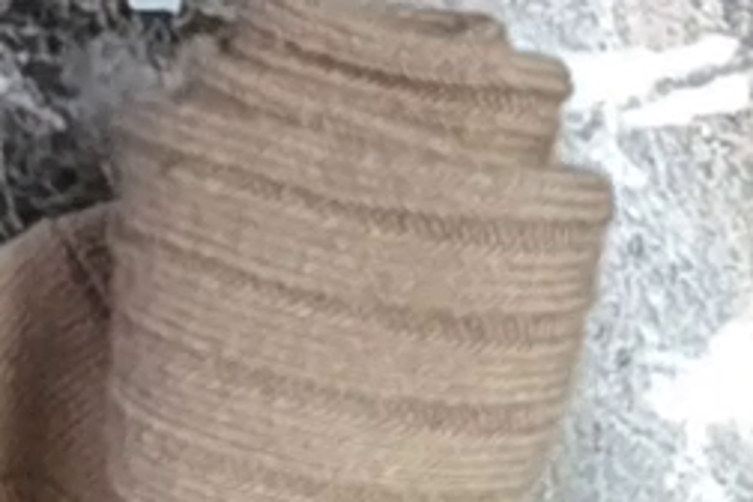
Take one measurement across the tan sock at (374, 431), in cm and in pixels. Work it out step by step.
Real span ≈ 3.0 cm
Opposite edges: (115, 386), (545, 462)
Span in pixels = sqrt((545 - 115)^2 + (462 - 386)^2) = 437 px
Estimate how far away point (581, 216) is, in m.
0.067
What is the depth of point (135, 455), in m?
0.066
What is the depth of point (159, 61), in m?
0.111
